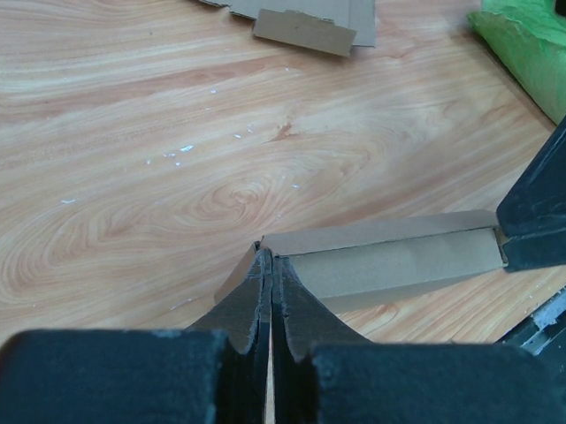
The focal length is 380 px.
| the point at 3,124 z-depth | 22.0 centimeters. |
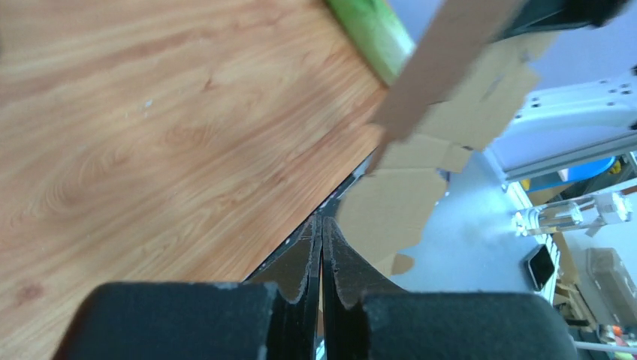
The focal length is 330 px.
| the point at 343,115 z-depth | 51.9 centimeters. |
